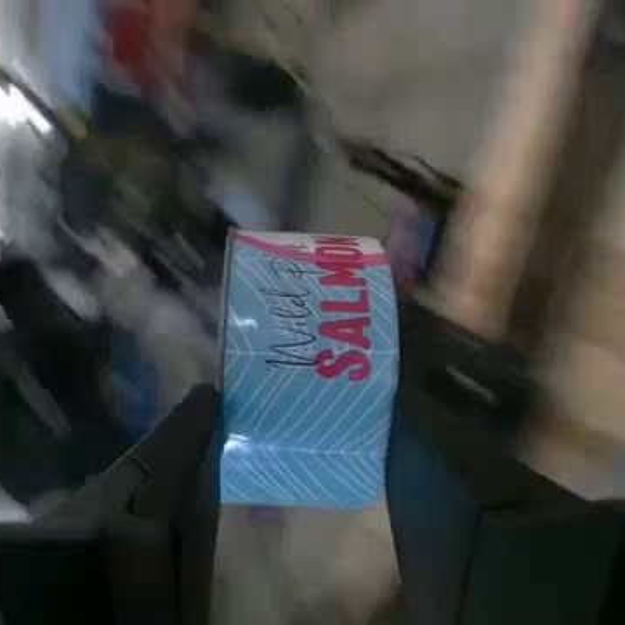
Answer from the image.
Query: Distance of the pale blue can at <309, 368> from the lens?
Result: about 10.4 centimeters
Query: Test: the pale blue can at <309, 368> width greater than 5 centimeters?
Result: no
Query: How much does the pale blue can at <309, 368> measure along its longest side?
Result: about 5.6 centimeters
